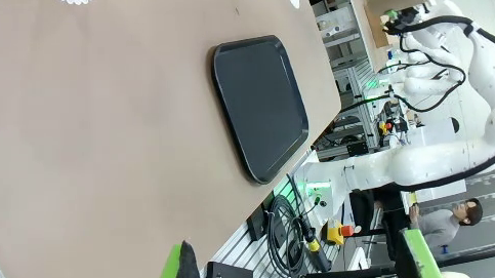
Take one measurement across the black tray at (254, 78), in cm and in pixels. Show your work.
Physical span ≈ 26.3 cm
Edge pixels: (241, 41), (282, 164)
Span in the image = √((282 − 241)² + (164 − 41)²) = 130 px
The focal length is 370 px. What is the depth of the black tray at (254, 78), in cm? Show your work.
Depth = focal length × physical span / span in the image = 370 × 26.3 / 130 = 74.9 cm
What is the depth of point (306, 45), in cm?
108.6
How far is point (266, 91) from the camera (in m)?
0.775
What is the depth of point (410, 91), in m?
2.579
